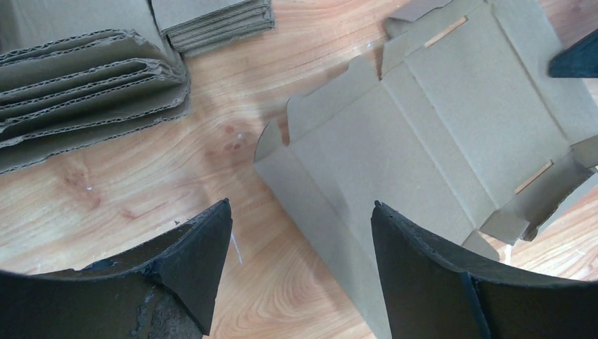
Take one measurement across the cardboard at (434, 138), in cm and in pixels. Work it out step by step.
Real size ≈ 15.4 cm
Opposite edges: (382, 66), (510, 243)
Size in the image = √((510 − 382)² + (243 − 66)²) = 218 px
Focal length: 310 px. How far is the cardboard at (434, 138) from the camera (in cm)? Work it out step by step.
Distance = focal length × real size / size in the image = 310 × 15.4 / 218 = 21.9 cm
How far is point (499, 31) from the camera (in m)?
0.22
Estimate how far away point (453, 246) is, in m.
0.09
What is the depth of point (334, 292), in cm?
20.2
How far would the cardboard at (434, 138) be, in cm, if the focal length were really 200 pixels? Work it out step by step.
Distance = focal length × real size / size in the image = 200 × 15.4 / 218 = 14.1 cm
